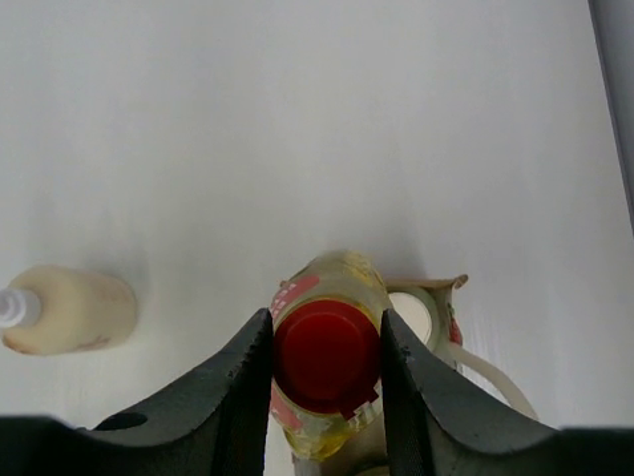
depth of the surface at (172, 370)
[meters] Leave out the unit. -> 0.540
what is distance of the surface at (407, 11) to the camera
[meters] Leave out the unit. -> 0.587
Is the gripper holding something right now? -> Yes, there is something held between its black fingers.
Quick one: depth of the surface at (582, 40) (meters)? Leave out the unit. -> 0.565
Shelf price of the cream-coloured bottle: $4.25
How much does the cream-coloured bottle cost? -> The cream-coloured bottle costs $4.25.
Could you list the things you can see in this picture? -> I can see a red-capped bottle in a black gripper, a cream-coloured bottle with a white cap, and a carrier with a pale handle and a white-topped container in it, all on a pale surface.
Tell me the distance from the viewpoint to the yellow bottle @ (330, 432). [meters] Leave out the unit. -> 0.150
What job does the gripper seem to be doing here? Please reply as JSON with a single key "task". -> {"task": "moving a bottle into or out of a carrier"}
